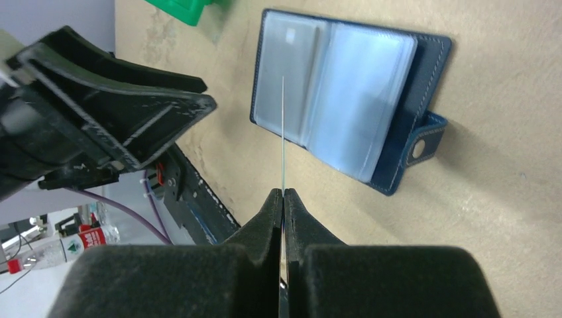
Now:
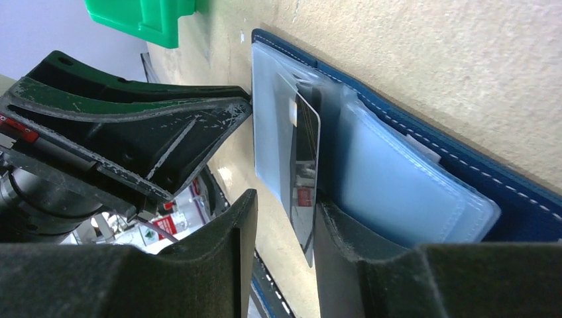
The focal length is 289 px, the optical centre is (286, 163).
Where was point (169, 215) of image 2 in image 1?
[100, 228]
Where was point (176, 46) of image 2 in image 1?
[195, 24]
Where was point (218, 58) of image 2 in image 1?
[230, 40]
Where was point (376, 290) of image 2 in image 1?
on the gripper
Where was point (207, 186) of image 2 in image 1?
[179, 167]
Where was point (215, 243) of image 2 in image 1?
on the gripper
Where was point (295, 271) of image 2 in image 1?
hidden
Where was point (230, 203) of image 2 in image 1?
[206, 179]
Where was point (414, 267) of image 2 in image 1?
on the gripper
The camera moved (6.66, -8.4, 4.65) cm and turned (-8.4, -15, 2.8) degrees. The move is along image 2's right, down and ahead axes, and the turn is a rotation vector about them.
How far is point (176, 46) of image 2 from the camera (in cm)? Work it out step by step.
Same point in image 1: (195, 24)
Lens distortion: small
Corrected for the turn = (195, 24) rotated by (8.4, 15, -2.8) degrees = (262, -21)
Disparity in x = 262 - 176 = 86 px
Pixels from centre = 262 - 286 = -24 px
Depth = (focal length × move right - pixels from centre × move ahead) / disparity = (289 × 6.66 - (-24) × 4.65) / 86 = (1924.74 - (-111.6)) / 86 = 2036.34 / 86 = 23.7 cm
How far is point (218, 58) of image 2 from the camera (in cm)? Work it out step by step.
Same point in image 1: (230, 40)
Lens distortion: small
Corrected for the turn = (230, 40) rotated by (8.4, 15, -2.8) degrees = (298, -10)
Disparity in x = 298 - 218 = 80 px
Pixels from centre = 298 - 286 = 12 px
Depth = (focal length × move right - pixels from centre × move ahead) / disparity = (289 × 6.66 - 12 × 4.65) / 80 = (1924.74 - 55.8) / 80 = 1868.94 / 80 = 23.4 cm
